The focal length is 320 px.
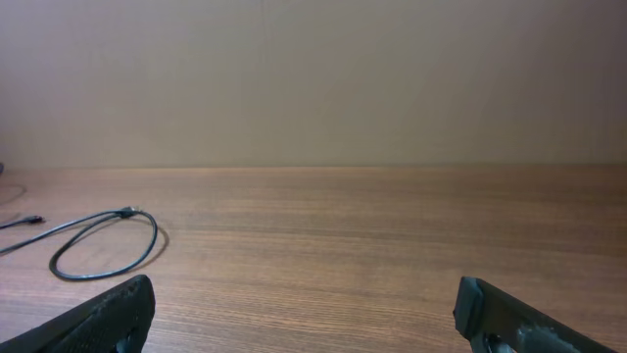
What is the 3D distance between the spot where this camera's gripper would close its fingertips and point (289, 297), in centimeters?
26.3

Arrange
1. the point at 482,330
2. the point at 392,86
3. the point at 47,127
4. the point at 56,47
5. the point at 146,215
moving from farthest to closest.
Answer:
1. the point at 47,127
2. the point at 56,47
3. the point at 392,86
4. the point at 146,215
5. the point at 482,330

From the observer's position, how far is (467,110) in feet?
1.829

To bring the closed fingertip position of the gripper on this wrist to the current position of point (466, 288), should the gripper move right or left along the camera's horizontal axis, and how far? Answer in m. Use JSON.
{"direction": "right", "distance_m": 0.046}

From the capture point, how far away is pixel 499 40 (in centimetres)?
50.2

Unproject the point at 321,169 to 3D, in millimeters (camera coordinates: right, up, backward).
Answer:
(23, 13, -634)

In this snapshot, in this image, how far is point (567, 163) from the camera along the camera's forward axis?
564 millimetres

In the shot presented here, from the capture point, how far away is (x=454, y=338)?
0.279 metres

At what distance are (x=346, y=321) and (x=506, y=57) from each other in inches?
18.99

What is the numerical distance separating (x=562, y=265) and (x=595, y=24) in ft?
1.241

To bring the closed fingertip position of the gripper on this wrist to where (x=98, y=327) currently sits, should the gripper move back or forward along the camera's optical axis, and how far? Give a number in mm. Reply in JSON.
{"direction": "back", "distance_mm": 26}

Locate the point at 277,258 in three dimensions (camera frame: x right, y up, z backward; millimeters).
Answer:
(-41, -104, -400)

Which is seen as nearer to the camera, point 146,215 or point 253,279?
point 253,279

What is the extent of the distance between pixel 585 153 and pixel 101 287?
775 mm

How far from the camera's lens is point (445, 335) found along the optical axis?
0.928 feet

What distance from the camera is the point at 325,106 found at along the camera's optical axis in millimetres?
600

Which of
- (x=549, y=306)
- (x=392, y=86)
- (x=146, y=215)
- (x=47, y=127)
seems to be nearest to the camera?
(x=549, y=306)

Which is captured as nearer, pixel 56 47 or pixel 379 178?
pixel 379 178

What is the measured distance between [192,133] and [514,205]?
606 millimetres

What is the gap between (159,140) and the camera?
70.0cm

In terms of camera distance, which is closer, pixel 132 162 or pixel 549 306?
pixel 549 306

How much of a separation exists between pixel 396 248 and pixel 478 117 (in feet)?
1.041

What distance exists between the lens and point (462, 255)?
1.228ft

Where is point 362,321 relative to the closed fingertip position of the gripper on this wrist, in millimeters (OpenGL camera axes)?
(51, -105, -209)

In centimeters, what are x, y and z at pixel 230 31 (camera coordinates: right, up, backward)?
(-14.4, 26.0, -57.1)

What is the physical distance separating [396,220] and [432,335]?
189 millimetres

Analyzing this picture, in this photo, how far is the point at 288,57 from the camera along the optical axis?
57.3 centimetres
